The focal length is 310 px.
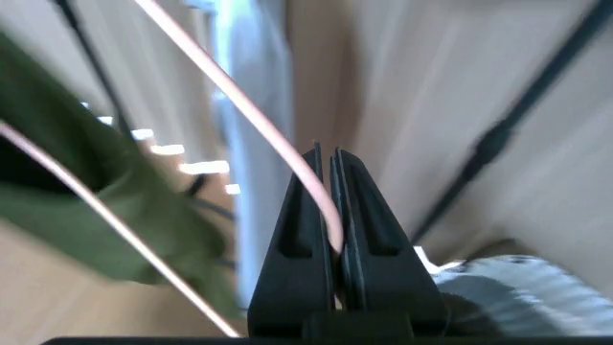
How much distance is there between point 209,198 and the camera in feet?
3.918

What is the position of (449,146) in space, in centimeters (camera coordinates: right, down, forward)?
(32.5, -5.9, 69.8)

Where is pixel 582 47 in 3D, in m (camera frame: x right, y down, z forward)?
(0.420, -0.189, 0.468)

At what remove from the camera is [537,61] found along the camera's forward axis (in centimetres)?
50.3

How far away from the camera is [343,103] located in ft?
2.428

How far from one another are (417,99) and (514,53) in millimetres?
183

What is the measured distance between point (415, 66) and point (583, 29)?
243 millimetres

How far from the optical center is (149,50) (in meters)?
0.843

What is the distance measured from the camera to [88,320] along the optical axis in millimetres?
952

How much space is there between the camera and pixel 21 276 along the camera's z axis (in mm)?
1007

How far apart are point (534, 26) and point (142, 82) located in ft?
3.232

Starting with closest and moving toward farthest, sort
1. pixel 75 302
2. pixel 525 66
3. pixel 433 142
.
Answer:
pixel 525 66
pixel 433 142
pixel 75 302

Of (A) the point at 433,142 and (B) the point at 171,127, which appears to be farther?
(B) the point at 171,127

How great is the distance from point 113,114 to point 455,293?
47.86 inches

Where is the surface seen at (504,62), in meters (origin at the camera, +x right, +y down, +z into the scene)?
(0.336, -0.185, 0.522)

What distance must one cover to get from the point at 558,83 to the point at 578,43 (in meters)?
0.072

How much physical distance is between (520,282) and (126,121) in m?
1.271

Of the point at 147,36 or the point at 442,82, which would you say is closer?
the point at 442,82

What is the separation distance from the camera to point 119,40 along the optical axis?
828mm

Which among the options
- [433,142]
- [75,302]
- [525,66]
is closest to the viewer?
[525,66]

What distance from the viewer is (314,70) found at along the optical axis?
0.702 m

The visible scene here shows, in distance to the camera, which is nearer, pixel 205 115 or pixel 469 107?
pixel 469 107

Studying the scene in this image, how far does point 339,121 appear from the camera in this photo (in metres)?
0.787
